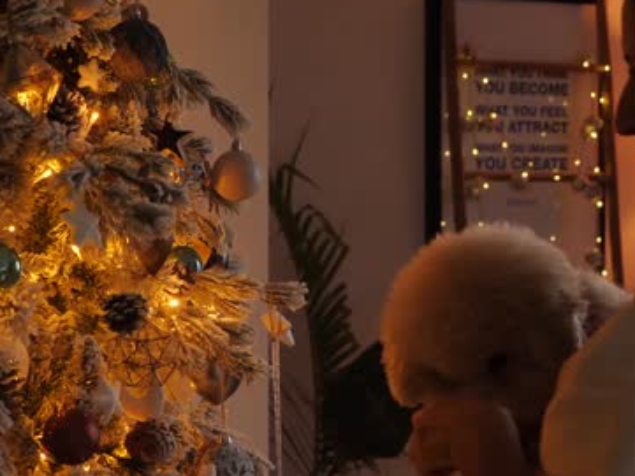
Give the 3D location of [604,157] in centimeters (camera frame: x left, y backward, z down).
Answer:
(-81, -393, -23)

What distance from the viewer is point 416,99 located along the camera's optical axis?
12.4 ft

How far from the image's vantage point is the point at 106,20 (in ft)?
5.23

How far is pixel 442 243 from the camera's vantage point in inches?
43.8

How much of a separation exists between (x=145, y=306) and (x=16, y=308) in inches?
6.5

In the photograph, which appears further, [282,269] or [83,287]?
[282,269]

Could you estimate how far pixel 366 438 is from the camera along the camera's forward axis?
329 centimetres

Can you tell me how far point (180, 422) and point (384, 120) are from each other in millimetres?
2171

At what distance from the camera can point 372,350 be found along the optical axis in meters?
3.33

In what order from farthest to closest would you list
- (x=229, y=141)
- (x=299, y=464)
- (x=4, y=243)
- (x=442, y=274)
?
(x=299, y=464)
(x=229, y=141)
(x=4, y=243)
(x=442, y=274)

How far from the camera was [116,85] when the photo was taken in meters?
1.65

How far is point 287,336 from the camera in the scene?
187 cm

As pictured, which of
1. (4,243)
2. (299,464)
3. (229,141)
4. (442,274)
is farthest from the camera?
(299,464)

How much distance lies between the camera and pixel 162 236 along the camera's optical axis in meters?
1.52

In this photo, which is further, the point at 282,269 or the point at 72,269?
the point at 282,269

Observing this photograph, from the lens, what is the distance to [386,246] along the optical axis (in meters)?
3.73

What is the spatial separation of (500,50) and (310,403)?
3.65 ft

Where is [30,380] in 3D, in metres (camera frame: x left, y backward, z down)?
(0.32, -1.52, 0.16)

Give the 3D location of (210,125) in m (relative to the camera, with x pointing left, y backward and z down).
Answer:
(0.20, -2.52, -0.21)

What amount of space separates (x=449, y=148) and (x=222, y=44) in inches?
51.2

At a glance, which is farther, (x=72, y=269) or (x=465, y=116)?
(x=465, y=116)

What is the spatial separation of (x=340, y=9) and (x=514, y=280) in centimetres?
273

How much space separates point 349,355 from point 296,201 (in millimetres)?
452
